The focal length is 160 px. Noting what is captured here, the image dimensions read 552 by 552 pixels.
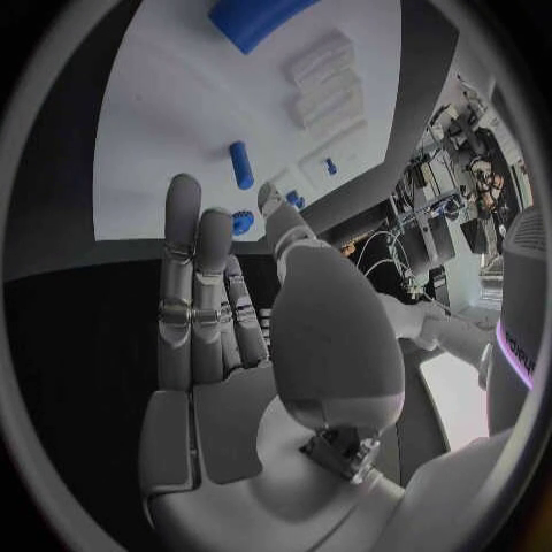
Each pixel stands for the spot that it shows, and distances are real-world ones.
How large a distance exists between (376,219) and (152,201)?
1.53 metres

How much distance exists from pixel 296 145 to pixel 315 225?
43.3 cm

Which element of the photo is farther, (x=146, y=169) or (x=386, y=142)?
(x=386, y=142)

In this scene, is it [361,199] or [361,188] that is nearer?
[361,188]

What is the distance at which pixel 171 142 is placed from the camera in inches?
4.11

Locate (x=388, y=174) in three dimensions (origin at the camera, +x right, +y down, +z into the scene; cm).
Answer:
(32.4, -22.6, 32.4)

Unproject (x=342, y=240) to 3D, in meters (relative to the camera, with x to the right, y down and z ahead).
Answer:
(0.661, -0.261, 1.358)

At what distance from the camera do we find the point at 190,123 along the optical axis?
9.9 cm

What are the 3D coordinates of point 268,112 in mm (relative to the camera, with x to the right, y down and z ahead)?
(-3, -127, 118)

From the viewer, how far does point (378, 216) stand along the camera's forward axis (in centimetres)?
115.7

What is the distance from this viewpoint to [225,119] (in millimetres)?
110

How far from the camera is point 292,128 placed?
0.14m

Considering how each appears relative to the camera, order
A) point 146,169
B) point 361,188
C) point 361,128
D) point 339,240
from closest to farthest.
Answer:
point 146,169 < point 361,128 < point 361,188 < point 339,240

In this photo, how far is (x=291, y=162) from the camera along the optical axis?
0.20m

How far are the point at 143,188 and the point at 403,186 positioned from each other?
5.382ft

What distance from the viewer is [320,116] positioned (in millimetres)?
133

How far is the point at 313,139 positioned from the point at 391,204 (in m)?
1.19

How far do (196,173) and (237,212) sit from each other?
121 millimetres

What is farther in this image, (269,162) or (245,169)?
(269,162)

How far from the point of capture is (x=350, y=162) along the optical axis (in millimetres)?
229

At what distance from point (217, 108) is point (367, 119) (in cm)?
18.7

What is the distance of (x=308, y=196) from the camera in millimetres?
311

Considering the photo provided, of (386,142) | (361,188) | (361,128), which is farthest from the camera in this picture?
(361,188)
